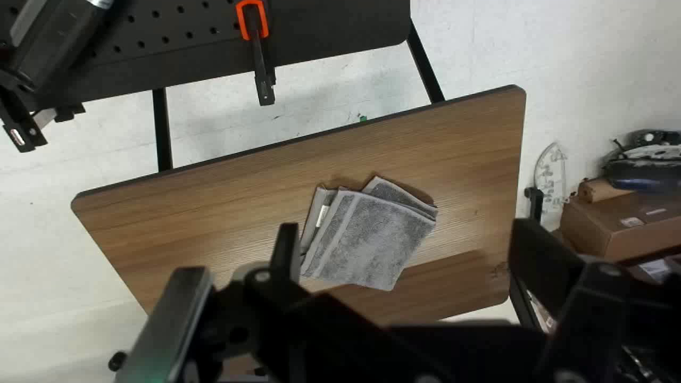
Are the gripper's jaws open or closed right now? The gripper looks open, with its jaws spread apart.
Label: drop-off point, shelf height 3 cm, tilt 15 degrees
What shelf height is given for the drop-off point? 3 cm
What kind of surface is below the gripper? A wood-grain tabletop
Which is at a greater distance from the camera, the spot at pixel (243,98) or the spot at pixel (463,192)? the spot at pixel (243,98)
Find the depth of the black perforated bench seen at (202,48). 0.430 m
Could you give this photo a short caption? A robot gripper hovers over a folded gray towel on a wooden tabletop.
